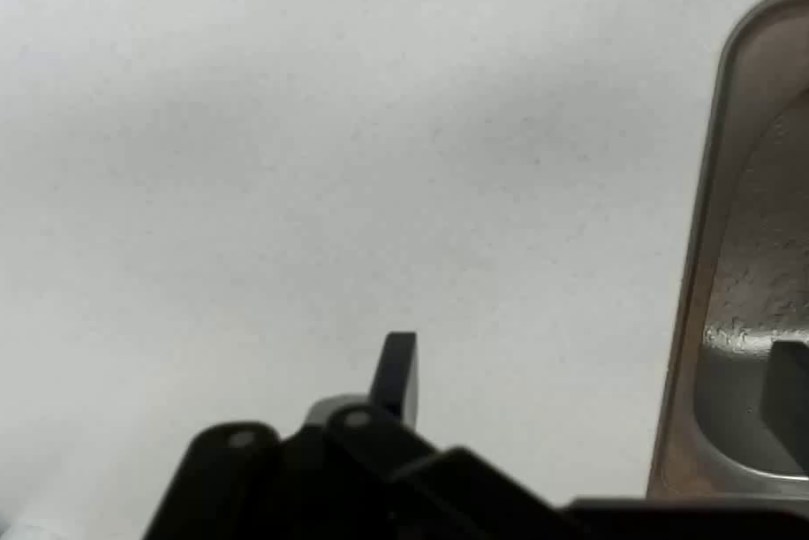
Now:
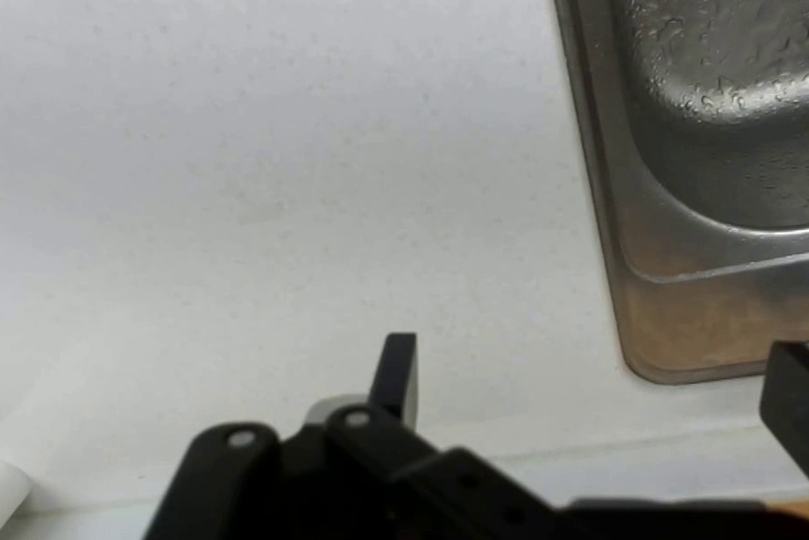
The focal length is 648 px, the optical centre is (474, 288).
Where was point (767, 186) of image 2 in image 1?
[764, 425]
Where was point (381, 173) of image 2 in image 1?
[506, 397]
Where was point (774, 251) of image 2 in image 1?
[768, 488]
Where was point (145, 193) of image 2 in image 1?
[304, 372]
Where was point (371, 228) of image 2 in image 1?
[482, 429]
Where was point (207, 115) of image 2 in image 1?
[384, 334]
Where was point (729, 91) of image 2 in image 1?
[738, 327]
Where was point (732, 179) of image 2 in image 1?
[739, 414]
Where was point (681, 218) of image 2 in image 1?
[709, 455]
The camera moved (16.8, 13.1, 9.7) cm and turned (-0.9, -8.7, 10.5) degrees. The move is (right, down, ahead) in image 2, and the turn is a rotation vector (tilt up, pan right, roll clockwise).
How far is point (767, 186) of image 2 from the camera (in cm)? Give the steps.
In image 1: (764, 425)
Lens distortion: small
With the camera's turn undone = (764, 425) rotated by (0.9, 8.7, -10.5) degrees = (912, 357)
Disparity in y = 357 - 186 = 171 px
Pixels from centre = 357 - 288 = 69 px
Depth = (focal length × move down - pixels from centre × move ahead) / disparity = (648 × 13.1 - 69 × 9.7) / 171 = (8488.8 - 669.3) / 171 = 7819.5 / 171 = 45.7 cm
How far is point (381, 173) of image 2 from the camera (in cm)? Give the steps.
In image 1: (506, 397)
Lens distortion: small
With the camera's turn undone = (506, 397) rotated by (0.9, 8.7, -10.5) degrees = (624, 372)
Disparity in x = 624 - 381 = 243 px
Pixels from centre = 624 - 474 = 150 px
Depth = (focal length × move right - pixels from centre × move ahead) / disparity = (648 × 16.8 - 150 × 9.7) / 243 = (10886.4 - 1455) / 243 = 9431.4 / 243 = 38.8 cm
